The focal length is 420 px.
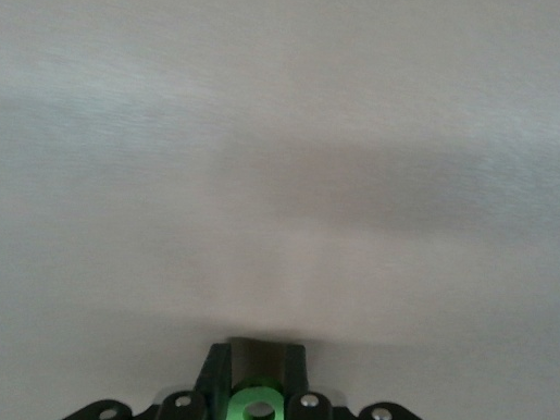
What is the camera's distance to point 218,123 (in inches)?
5.93

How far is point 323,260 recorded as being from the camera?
0.507 ft

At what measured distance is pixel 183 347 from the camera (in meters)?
0.164

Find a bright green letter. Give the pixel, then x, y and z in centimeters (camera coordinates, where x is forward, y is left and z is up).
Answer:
(254,418), at (15.1, 0.9, -7.6)

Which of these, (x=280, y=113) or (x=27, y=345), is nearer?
(x=280, y=113)

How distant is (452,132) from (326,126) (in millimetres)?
43

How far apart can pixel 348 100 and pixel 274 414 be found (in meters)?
0.113

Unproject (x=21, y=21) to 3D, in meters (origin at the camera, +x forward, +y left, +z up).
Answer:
(0.151, 0.092, 0.067)

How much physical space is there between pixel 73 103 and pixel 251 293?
0.311ft

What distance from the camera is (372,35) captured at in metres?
0.143

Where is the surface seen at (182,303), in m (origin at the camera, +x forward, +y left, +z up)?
(0.161, 0.038, -0.036)

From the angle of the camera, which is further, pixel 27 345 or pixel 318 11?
pixel 27 345

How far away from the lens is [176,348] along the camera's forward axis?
0.164 m

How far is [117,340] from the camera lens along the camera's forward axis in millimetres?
165

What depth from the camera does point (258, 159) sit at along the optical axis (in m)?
0.151

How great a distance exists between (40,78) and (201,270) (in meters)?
0.090

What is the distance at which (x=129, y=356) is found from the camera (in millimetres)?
166
